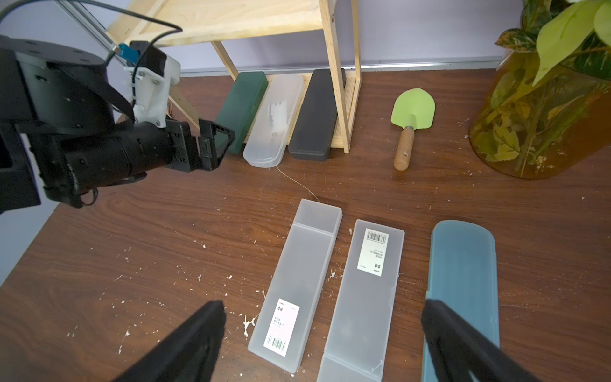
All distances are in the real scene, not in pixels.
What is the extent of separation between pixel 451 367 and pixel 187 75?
32.33 inches

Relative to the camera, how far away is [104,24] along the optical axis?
56.7cm

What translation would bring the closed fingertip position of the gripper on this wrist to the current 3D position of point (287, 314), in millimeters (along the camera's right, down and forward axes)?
(-39, 110, 205)

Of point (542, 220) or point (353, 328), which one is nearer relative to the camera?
point (353, 328)

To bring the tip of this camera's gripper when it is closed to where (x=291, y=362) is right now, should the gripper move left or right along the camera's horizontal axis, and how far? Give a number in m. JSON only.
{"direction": "left", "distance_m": 0.032}

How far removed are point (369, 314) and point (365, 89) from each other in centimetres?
41.1

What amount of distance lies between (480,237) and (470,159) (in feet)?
0.427

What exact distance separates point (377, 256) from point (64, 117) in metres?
0.357

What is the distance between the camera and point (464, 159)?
0.356 m

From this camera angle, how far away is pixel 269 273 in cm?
34.8

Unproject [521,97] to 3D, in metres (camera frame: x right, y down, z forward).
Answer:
(0.262, -0.112, 0.271)

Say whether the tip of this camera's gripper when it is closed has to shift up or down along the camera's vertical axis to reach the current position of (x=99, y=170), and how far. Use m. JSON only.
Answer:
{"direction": "up", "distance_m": 0.071}

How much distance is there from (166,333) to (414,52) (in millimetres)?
669

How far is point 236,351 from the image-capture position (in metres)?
0.310

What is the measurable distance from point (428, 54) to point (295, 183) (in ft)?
1.228

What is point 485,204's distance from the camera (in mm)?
319

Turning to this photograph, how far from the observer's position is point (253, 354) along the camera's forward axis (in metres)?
0.304

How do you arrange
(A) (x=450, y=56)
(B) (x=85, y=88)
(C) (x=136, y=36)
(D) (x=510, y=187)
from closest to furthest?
(B) (x=85, y=88) < (C) (x=136, y=36) < (D) (x=510, y=187) < (A) (x=450, y=56)

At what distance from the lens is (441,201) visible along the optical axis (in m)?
0.335

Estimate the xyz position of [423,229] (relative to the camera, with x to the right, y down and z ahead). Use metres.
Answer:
(0.164, 0.052, 0.324)

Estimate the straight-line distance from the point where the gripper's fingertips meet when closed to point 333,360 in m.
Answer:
0.225

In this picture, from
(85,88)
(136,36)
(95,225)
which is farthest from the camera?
(95,225)

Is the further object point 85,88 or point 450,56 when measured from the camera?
point 450,56

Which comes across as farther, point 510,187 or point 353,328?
point 510,187

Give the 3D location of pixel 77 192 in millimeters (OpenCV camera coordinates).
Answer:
(-235, 0, 211)

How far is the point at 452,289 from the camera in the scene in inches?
10.62

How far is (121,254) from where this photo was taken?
1.420 ft
